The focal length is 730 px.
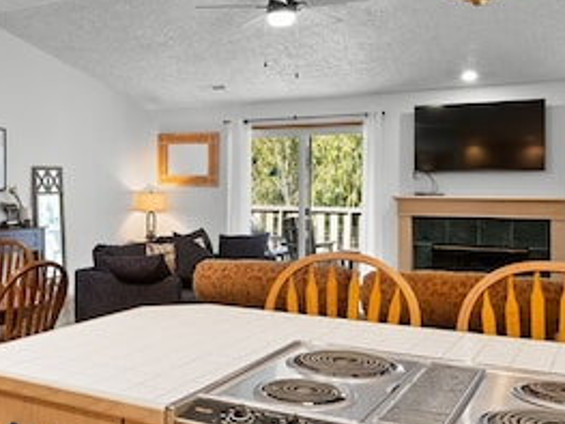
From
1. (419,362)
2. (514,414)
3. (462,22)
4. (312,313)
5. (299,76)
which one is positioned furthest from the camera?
(299,76)

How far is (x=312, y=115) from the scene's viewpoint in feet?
28.6

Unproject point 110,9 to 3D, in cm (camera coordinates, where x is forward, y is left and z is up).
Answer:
(621, 152, 179)

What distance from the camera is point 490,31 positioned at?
6.44 metres

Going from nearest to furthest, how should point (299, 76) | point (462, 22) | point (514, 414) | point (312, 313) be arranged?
1. point (514, 414)
2. point (312, 313)
3. point (462, 22)
4. point (299, 76)

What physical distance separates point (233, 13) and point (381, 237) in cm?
337

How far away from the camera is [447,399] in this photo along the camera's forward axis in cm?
141

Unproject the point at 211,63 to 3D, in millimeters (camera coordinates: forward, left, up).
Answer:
(7433, 750, 1534)

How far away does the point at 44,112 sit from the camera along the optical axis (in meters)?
7.37

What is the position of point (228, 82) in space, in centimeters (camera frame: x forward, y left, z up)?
(804, 62, 144)

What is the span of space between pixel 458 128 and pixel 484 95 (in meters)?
0.44

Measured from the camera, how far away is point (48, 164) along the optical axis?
7.43 metres

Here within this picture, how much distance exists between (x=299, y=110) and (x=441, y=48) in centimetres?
231

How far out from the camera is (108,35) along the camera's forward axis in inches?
269

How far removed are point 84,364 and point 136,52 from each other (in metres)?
6.17

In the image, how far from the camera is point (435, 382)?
1.53 m

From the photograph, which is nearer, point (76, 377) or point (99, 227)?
point (76, 377)

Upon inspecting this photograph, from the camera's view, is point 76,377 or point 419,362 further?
point 419,362

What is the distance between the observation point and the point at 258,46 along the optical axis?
6937 mm

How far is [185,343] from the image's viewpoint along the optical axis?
1.76m

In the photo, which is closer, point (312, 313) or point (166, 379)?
point (166, 379)

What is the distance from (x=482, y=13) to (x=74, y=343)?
17.3ft

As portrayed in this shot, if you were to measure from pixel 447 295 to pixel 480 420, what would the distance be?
210 centimetres
